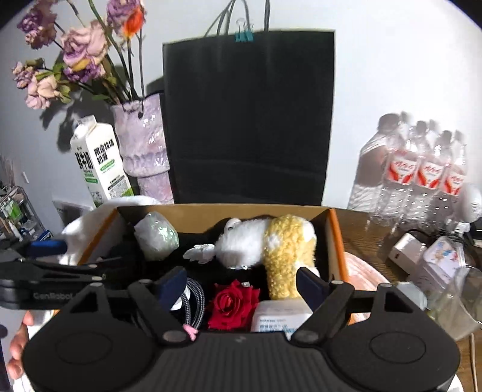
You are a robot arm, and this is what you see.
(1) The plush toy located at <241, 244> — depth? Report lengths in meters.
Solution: Maybe 0.247 meters.
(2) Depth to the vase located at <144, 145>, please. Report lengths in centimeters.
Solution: About 35.0 centimeters from the camera.
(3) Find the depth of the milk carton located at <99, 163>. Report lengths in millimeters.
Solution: The camera is 353 millimeters from the milk carton located at <99, 163>.
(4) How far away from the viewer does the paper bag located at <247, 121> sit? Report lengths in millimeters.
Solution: Around 289 millimeters.
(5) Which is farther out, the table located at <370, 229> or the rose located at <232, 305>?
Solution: The more distant is the table.
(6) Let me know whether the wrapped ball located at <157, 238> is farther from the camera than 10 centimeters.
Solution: yes
